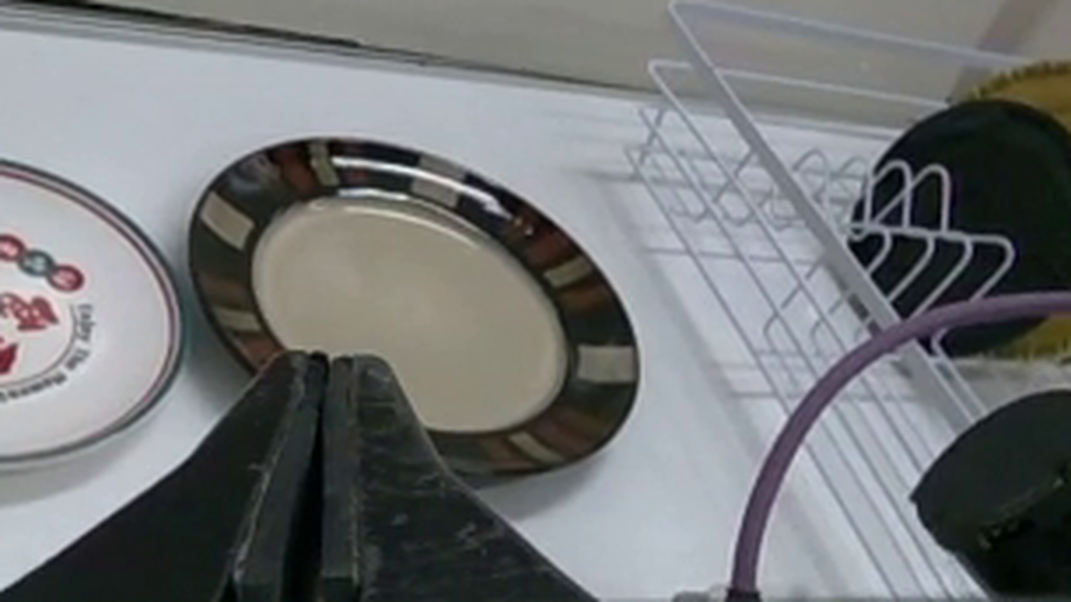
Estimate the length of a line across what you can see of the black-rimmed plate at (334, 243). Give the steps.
True span ≈ 22.2 cm
Edge pixels: (207, 193), (633, 405)
Span in the image = sqrt((633 - 207)^2 + (405 - 193)^2) = 476 px
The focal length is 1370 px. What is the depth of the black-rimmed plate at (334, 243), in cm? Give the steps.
Distance from the camera = focal length * true span / span in the image = 1370 * 22.2 / 476 = 63.9 cm
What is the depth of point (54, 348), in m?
0.57
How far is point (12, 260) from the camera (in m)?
0.59
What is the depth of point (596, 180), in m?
0.82
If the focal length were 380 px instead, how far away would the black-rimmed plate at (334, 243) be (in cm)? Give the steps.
Distance from the camera = focal length * true span / span in the image = 380 * 22.2 / 476 = 17.7 cm
